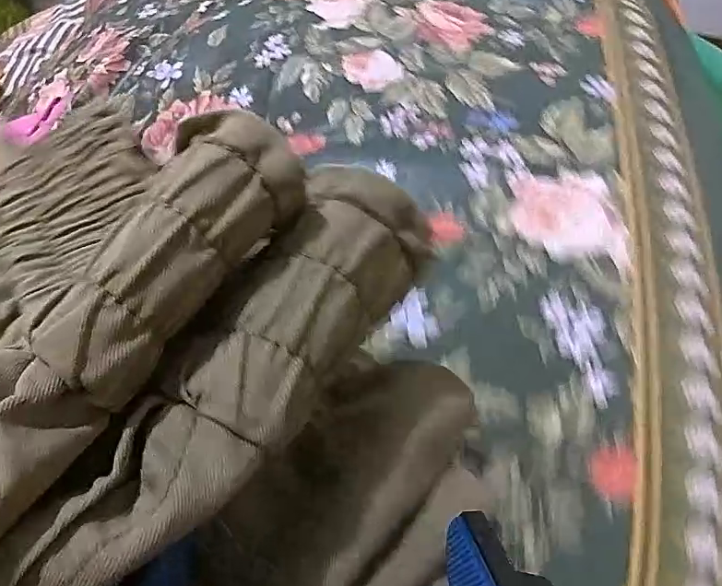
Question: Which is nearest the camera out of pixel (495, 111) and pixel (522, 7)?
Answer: The nearer one is pixel (495, 111).

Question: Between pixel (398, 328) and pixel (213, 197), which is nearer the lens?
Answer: Pretty sure it's pixel (213, 197).

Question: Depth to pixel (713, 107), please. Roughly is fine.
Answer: That's 26 cm.

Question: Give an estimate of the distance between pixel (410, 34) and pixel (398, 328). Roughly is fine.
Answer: That's roughly 21 cm.

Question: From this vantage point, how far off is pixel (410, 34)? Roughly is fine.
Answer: 32 cm from the camera.

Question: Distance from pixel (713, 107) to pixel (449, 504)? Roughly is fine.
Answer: Approximately 27 cm.

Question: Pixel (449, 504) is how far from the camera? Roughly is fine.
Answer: 14 cm from the camera.

